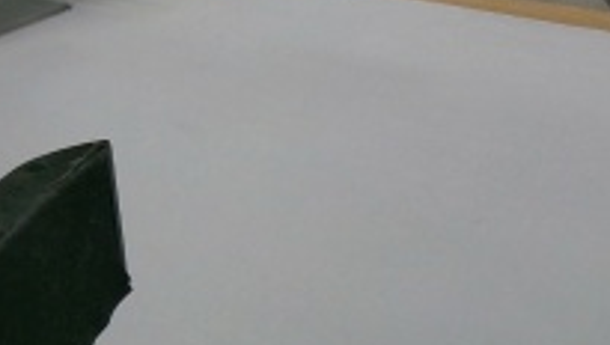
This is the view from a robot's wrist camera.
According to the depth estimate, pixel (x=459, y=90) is 13.1 inches from the camera.
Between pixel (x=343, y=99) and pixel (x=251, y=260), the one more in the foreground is pixel (x=251, y=260).
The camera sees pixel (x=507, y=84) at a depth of 13.2 inches.
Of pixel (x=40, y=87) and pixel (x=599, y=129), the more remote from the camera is pixel (x=40, y=87).
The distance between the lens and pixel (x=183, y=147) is 11.8 inches.
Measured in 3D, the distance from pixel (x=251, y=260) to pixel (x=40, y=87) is 7.7 inches.
